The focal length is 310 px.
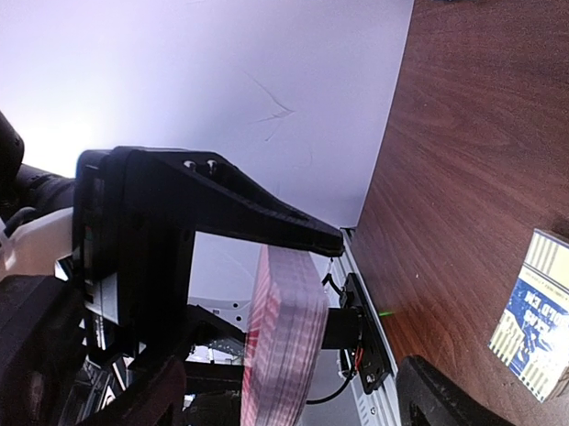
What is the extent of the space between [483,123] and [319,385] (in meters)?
0.573

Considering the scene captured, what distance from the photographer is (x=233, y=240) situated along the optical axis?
58.8 cm

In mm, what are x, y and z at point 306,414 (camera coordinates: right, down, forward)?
(52, 469, 619)

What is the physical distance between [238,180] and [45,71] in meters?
0.555

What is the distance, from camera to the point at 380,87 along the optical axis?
0.452m

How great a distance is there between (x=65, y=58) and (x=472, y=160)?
24.52 inches

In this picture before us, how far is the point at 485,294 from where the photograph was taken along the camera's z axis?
212 mm

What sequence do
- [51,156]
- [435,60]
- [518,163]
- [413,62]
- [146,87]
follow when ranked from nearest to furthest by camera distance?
[518,163] → [435,60] → [413,62] → [146,87] → [51,156]

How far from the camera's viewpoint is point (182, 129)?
0.494 meters

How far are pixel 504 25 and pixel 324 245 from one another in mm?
266

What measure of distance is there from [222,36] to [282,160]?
231mm

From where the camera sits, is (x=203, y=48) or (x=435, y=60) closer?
(x=435, y=60)

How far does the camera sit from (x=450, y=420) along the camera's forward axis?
0.054 m

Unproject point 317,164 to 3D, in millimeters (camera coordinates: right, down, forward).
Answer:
(58, -84, 530)

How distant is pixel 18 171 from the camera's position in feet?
0.422

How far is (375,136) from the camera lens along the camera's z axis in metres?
0.496

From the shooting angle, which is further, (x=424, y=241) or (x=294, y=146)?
(x=294, y=146)

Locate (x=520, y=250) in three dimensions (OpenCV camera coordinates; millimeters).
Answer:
(173, 28, 181)

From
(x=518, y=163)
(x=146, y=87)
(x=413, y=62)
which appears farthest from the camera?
(x=146, y=87)

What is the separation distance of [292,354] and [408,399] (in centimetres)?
3.9

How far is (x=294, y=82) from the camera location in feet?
1.514

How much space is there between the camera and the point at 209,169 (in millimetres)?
129

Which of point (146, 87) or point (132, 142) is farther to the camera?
point (132, 142)
